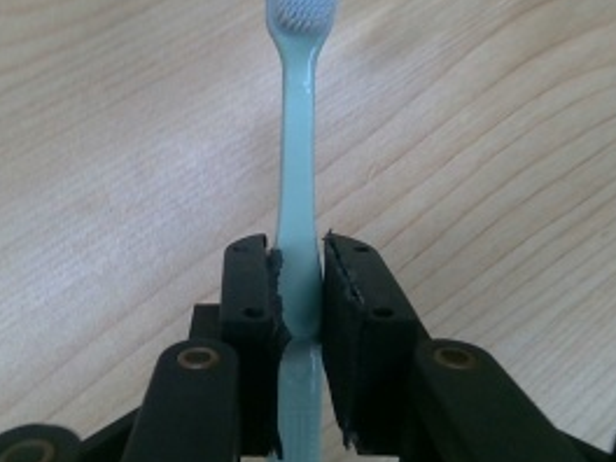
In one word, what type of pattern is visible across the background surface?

Woodgrain

Need the camera-distance difference: pixel (x=474, y=1) minus pixel (x=248, y=309). I need it in inches. Format: JSON

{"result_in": 3.6}

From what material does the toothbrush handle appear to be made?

Smooth, glossy plastic

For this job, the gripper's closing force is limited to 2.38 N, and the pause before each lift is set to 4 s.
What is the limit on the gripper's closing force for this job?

The gripper's closing force is limited to 2.38 N.

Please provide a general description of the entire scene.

A pale blue-green toothbrush lies between the two black fingers of a gripper, with its bristled head pointing away from the gripper. The surface beneath it is light in colour and has a wood-like appearance. No other loose objects are visible.

